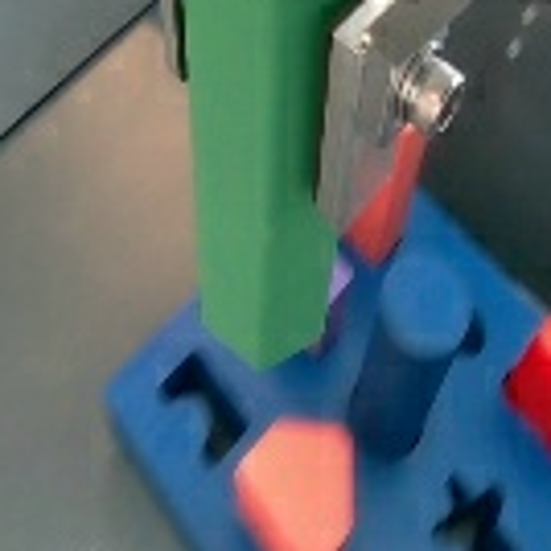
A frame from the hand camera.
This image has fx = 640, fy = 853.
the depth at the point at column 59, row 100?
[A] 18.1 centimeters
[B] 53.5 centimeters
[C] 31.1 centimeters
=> B
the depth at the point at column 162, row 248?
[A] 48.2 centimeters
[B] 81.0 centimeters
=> A
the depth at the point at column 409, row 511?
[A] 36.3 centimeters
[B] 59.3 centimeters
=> A
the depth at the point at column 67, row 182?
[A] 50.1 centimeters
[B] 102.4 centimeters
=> A
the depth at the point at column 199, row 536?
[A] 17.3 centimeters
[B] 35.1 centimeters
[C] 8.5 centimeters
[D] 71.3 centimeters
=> B
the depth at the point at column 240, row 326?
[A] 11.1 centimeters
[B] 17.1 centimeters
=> B
